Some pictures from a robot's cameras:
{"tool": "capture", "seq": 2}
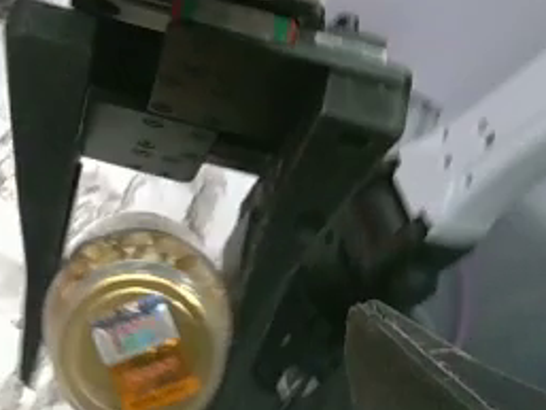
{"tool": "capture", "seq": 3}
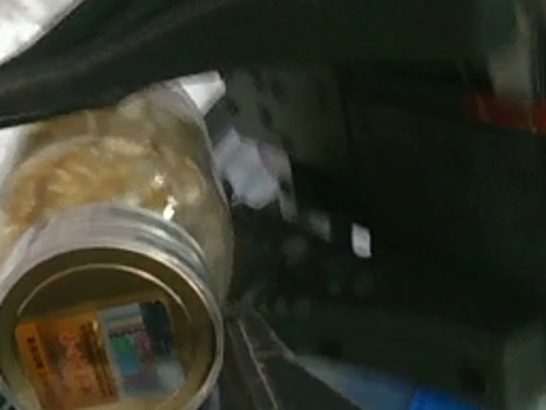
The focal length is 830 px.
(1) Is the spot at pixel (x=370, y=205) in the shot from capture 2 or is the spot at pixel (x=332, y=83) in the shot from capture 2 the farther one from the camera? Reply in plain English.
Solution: the spot at pixel (x=370, y=205) in the shot from capture 2
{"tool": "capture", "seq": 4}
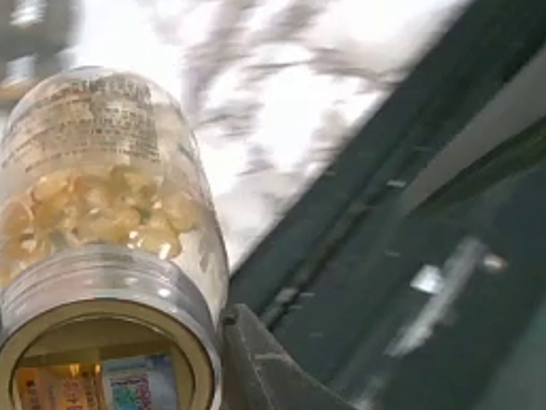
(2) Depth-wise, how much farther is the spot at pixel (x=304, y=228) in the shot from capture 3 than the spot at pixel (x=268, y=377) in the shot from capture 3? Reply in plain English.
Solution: The gap is 0.104 meters.
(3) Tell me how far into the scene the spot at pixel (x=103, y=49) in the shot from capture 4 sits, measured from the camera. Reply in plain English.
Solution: Looks like 0.365 meters.
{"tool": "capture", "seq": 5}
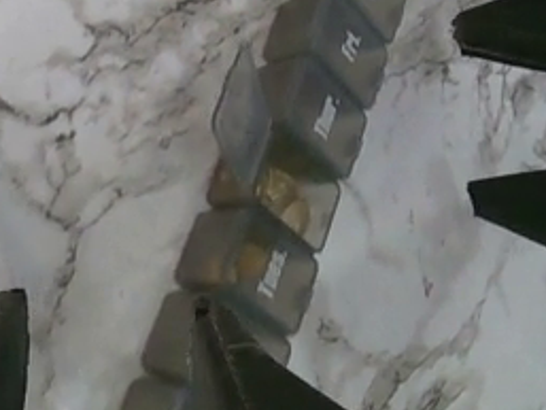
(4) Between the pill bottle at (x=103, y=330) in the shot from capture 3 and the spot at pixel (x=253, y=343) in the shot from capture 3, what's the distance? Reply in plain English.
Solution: Estimated: 0.025 meters.
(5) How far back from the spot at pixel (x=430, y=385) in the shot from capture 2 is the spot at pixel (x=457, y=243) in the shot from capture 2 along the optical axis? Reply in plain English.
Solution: Roughly 0.442 meters.
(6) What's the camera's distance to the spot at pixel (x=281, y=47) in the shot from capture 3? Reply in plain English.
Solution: Its depth is about 0.156 meters.
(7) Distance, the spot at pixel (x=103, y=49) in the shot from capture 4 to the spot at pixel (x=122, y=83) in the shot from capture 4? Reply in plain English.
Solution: It's about 0.183 meters.
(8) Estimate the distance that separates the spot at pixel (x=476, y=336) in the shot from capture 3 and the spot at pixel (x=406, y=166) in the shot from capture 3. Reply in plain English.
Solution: Estimated: 0.038 meters.
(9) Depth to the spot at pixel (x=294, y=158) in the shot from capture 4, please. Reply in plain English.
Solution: Roughly 0.418 meters from the viewpoint.
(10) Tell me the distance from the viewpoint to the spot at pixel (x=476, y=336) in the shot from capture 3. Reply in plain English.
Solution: Maybe 0.170 meters.
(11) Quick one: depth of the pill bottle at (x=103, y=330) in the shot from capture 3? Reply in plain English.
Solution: Somewhere near 0.135 meters.
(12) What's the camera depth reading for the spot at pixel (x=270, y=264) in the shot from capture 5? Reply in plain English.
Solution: Around 0.257 meters.
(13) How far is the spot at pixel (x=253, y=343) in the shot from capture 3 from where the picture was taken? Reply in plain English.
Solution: Its depth is about 0.132 meters.
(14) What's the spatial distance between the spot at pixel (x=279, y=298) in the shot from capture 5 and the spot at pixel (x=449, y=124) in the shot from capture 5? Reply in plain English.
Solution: That's roughly 0.159 meters.
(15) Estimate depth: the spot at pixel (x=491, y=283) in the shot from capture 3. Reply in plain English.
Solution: That's 0.179 meters.
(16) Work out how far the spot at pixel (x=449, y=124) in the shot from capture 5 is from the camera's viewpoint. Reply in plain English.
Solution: Close to 0.383 meters.
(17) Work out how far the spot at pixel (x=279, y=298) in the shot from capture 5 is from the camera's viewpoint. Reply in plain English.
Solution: Estimated at 0.258 meters.
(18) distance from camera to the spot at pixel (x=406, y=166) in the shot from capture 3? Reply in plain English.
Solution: Estimated at 0.183 meters.
